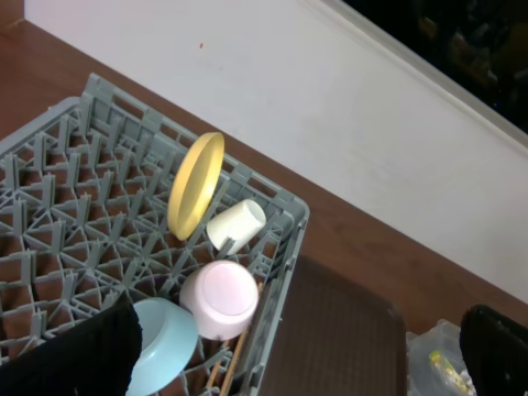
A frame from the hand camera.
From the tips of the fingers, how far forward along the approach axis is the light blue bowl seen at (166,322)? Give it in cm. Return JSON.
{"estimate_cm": 24.9}
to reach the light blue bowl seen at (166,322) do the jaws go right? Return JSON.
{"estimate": false}
